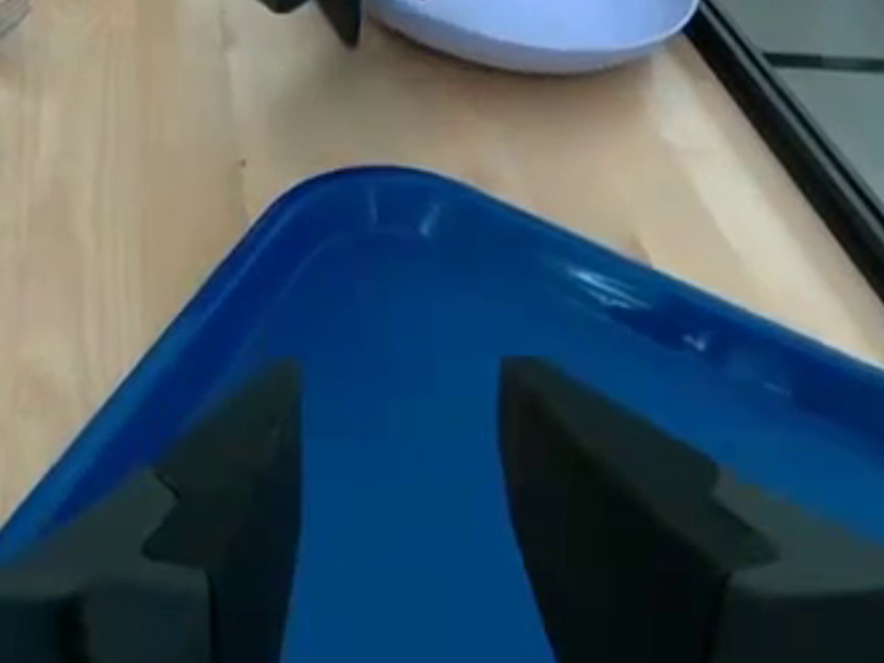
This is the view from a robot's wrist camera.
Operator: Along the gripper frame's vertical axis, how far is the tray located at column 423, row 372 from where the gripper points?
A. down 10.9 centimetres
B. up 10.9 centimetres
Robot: A
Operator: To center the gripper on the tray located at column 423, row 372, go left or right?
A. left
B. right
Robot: B
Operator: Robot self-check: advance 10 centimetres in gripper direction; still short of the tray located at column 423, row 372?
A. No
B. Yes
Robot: B
